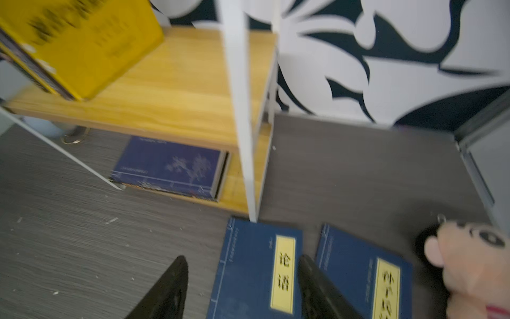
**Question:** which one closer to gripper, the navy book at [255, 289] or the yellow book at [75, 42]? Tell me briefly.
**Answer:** The closer one is the navy book.

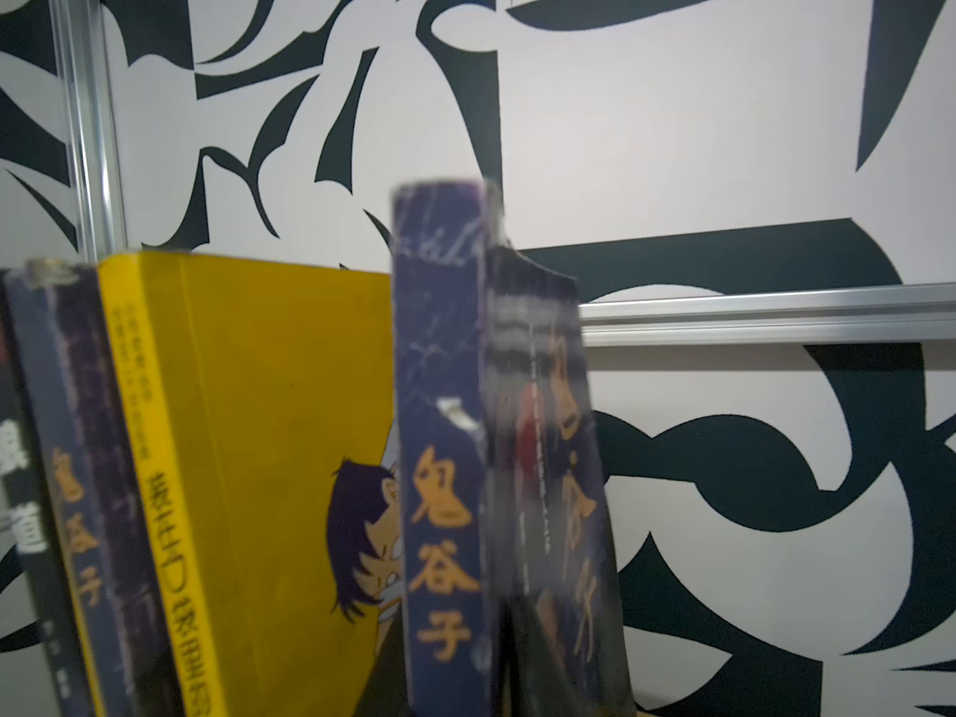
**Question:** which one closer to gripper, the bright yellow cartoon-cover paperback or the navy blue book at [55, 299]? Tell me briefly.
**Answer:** The closer one is the bright yellow cartoon-cover paperback.

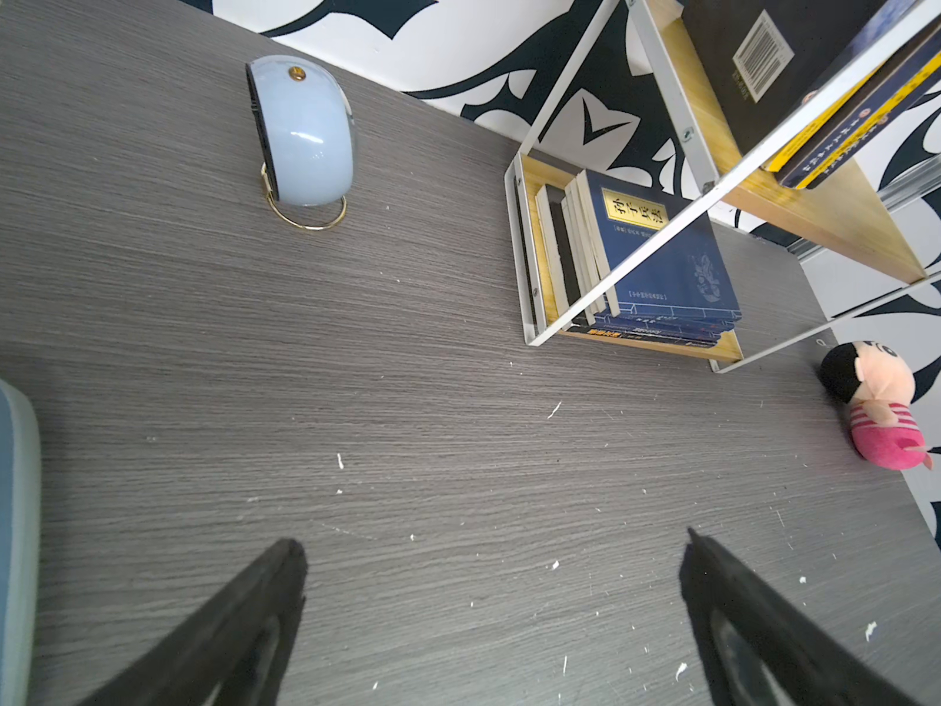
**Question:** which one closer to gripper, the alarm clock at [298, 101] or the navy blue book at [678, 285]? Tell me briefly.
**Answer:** The closer one is the alarm clock.

